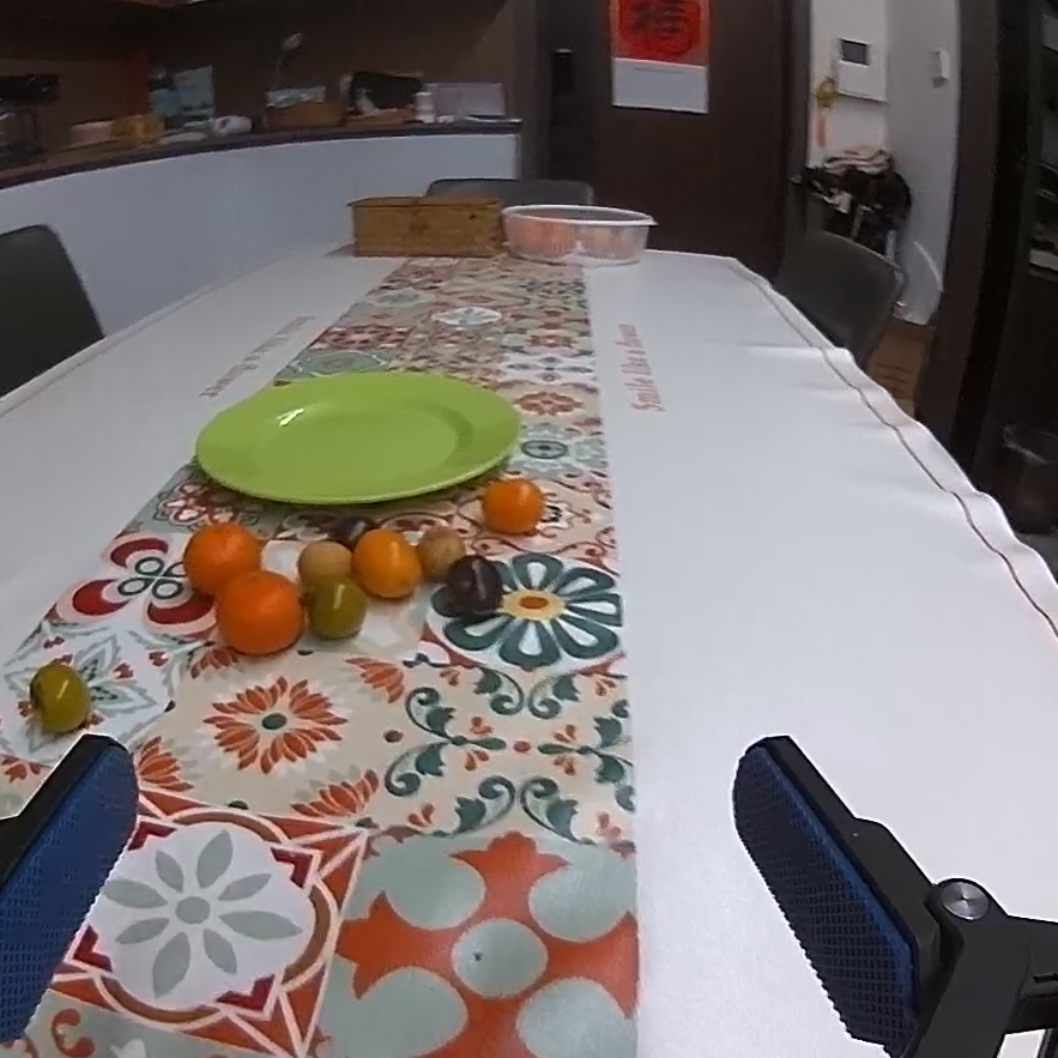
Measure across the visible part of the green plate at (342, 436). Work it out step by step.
True size ≈ 21.8 cm
Edges: (196, 445), (517, 432)
Apparent size = sqrt((517 - 196)^2 + (445 - 432)^2) = 321 px
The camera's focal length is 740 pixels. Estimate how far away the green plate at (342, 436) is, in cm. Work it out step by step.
Distance = focal length * true size / apparent size = 740 * 21.8 / 321 = 50.3 cm
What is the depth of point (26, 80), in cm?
158.1
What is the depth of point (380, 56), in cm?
210.8
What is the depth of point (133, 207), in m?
1.609
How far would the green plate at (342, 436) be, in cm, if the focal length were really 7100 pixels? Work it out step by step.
Distance = focal length * true size / apparent size = 7100 * 21.8 / 321 = 482.2 cm
